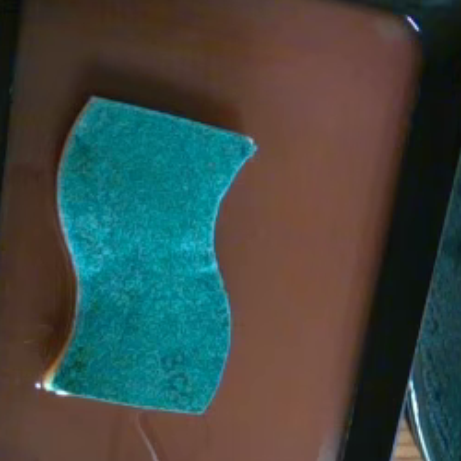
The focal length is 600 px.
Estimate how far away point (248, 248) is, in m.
0.268
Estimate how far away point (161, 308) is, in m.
0.238
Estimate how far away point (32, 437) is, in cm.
26.3
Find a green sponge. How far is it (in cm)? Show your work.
Pixel: (150, 163)
Endpoints: (126, 404), (162, 114)
Size in the image = √((162 - 126)² + (404 - 114)²) = 292 px
Real size ≈ 11.3 cm
Depth = focal length × real size / size in the image = 600 × 11.3 / 292 = 23.2 cm
